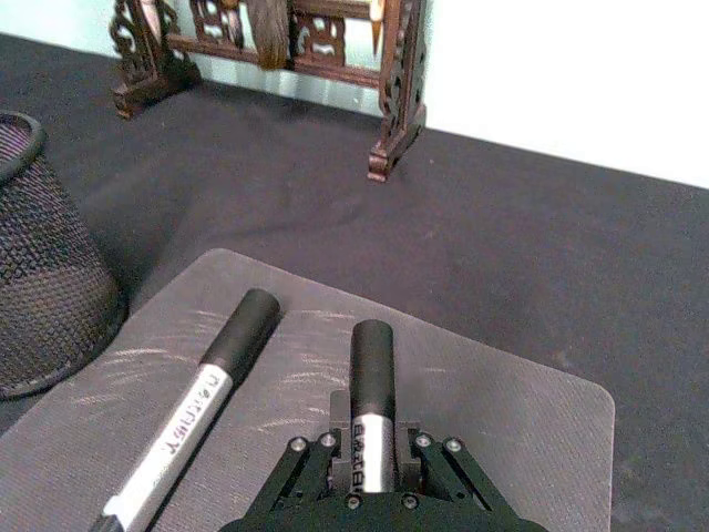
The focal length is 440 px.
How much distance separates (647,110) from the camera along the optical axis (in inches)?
12.03

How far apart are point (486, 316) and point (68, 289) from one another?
19.9cm

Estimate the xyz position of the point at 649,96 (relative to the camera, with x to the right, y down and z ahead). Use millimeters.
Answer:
(207, -118, 300)

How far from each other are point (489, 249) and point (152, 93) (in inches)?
13.60

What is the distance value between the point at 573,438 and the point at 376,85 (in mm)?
265

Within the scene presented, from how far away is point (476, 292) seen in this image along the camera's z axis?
0.791 feet

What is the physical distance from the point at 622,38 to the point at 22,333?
37.8 centimetres

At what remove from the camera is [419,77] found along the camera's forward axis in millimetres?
338

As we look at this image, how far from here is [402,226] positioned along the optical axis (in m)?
0.28

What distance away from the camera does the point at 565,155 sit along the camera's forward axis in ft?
1.15

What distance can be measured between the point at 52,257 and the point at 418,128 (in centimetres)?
28.9

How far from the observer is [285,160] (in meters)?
0.34

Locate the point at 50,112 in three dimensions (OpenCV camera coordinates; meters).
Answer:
(-0.282, -0.144, 0.405)

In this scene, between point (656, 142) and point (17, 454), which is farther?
point (656, 142)

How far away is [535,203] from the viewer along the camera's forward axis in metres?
0.30

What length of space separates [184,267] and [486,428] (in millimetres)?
183

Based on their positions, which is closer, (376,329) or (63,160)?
(376,329)

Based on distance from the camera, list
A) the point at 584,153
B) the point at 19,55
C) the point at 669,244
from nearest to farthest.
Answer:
the point at 669,244
the point at 584,153
the point at 19,55

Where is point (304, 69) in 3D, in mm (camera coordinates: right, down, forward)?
(-38, -156, 344)

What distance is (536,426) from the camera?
185mm

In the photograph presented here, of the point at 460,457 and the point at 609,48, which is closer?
the point at 460,457

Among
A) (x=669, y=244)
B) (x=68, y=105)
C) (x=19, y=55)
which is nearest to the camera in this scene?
(x=669, y=244)

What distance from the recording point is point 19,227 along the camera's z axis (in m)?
0.16
